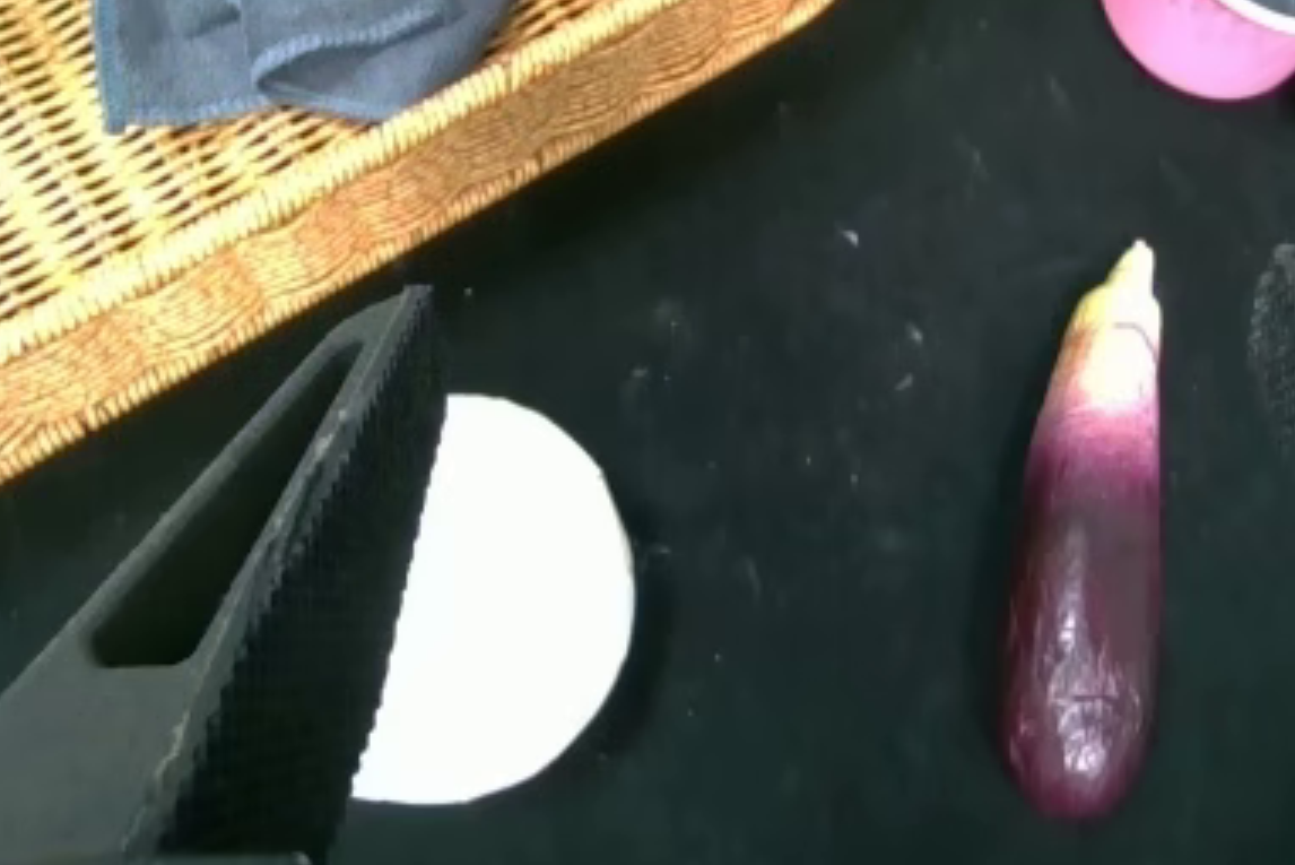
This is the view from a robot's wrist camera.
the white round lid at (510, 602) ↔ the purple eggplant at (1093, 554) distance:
15 cm
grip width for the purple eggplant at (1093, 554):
4 cm
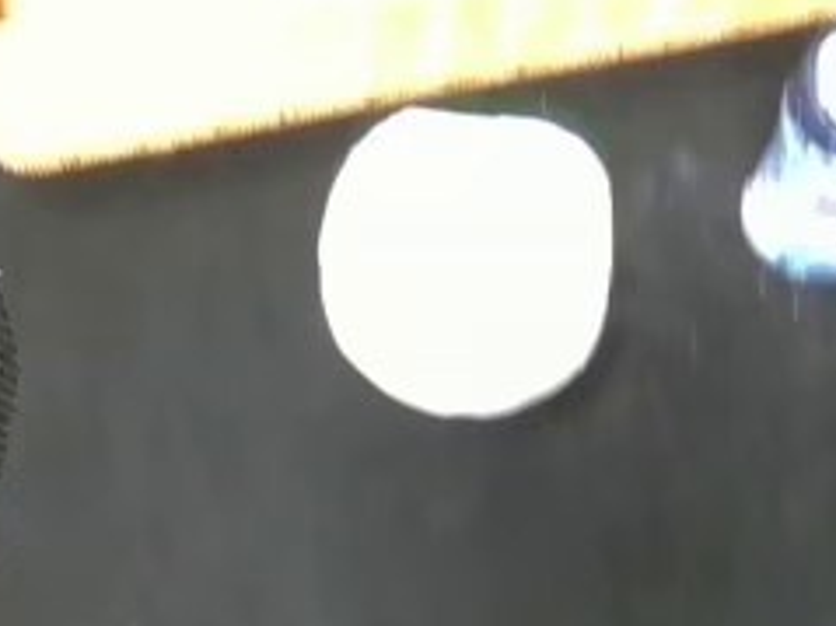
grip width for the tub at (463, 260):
10 cm
